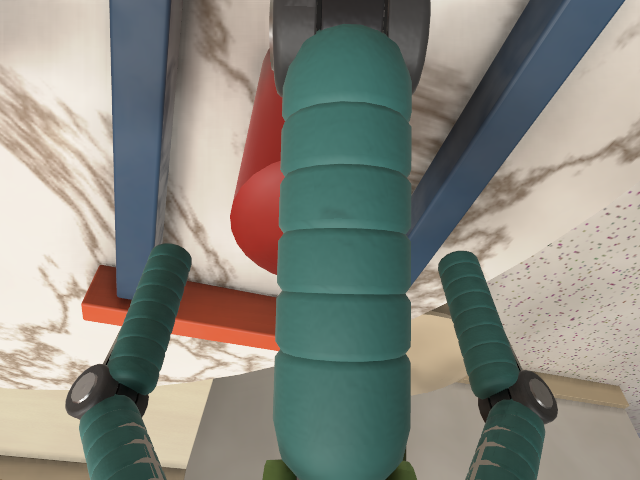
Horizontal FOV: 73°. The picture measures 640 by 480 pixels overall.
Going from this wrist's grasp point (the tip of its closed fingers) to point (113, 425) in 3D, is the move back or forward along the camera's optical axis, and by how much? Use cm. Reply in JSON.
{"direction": "back", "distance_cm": 2.9}

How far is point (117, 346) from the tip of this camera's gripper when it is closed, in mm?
71

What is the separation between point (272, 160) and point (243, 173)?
14 mm

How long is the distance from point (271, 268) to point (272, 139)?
0.144 feet

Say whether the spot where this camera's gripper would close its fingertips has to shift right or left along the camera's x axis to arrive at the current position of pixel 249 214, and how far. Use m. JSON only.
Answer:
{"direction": "left", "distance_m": 0.021}

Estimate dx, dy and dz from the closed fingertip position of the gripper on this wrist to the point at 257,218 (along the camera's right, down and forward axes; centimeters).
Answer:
(-1.9, 0.7, 0.1)

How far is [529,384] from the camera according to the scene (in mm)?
115

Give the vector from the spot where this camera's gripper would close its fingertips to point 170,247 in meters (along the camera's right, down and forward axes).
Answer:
(-0.049, 0.016, 0.012)

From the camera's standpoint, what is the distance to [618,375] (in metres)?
2.016

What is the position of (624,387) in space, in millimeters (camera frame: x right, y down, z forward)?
(1479, 717, 2103)

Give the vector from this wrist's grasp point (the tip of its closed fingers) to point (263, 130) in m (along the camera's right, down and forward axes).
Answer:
(-0.018, -0.021, 0.008)

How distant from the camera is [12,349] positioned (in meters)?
0.383

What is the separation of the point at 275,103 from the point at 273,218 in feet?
0.140

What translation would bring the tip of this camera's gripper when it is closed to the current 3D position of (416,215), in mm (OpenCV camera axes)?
(54, 0, 113)

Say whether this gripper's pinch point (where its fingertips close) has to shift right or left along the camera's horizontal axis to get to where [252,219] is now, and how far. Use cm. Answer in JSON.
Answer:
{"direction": "left", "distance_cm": 2.0}

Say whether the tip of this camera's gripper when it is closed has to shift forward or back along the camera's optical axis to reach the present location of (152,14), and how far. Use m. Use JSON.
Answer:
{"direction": "forward", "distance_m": 0.032}

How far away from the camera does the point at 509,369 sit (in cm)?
11.7

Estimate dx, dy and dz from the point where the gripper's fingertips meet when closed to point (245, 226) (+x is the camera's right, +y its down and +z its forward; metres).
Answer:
(-0.023, 0.010, 0.004)

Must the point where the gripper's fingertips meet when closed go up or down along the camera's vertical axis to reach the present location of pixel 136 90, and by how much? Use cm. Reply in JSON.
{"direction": "up", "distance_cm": 5.0}

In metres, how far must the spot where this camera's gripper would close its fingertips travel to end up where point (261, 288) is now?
0.202
